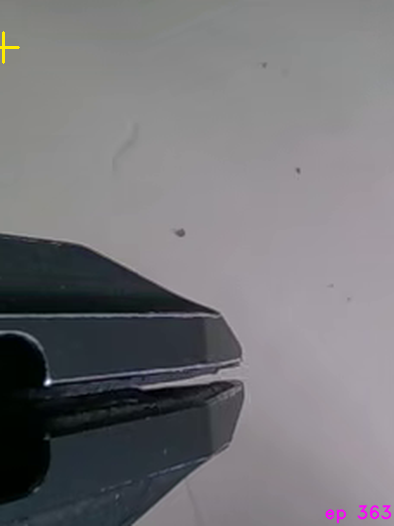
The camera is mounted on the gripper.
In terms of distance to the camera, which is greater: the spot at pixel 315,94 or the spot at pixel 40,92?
the spot at pixel 315,94
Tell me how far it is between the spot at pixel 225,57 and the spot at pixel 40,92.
5.7 cm
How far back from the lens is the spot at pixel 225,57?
20.8 cm
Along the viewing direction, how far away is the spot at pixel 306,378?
17.3 cm
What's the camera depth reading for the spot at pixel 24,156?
17.4 cm
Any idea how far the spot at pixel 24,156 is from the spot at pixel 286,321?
7.7 cm
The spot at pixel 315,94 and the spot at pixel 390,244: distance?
5.3 cm
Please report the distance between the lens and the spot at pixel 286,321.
17.8 cm
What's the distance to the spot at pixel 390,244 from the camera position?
20.0 cm
